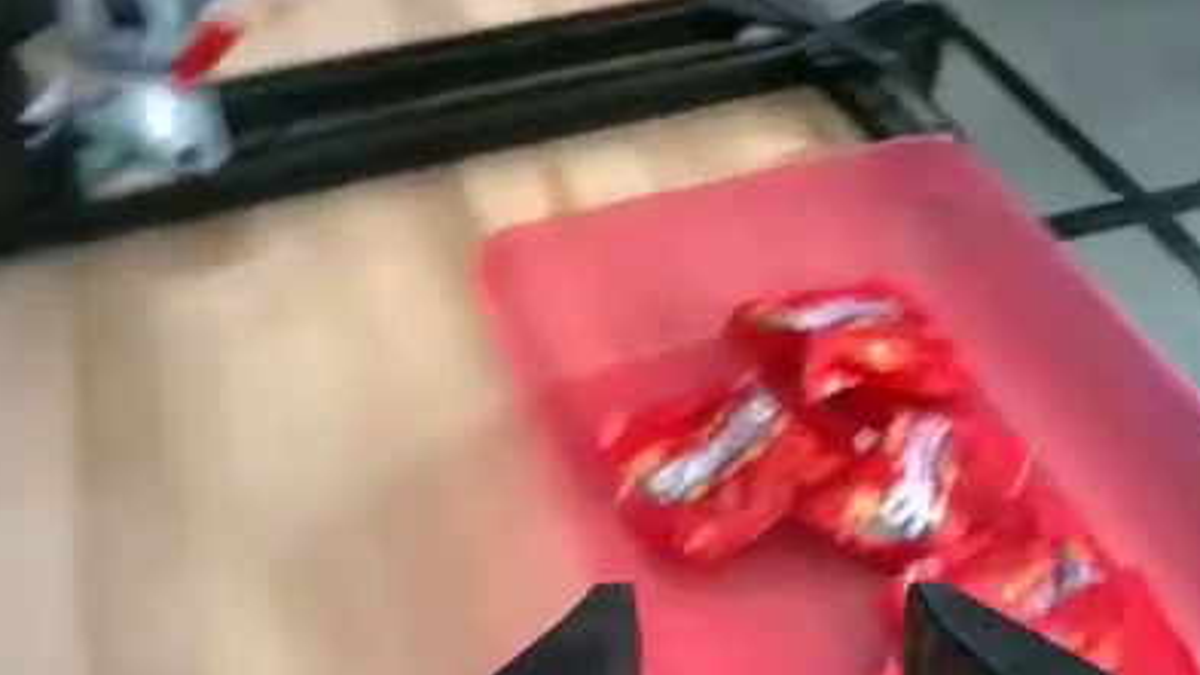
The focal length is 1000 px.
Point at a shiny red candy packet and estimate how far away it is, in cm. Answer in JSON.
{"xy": [712, 456], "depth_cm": 33.4}
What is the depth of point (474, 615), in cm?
31.0
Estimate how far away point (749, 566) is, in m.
0.33
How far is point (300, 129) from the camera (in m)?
0.44
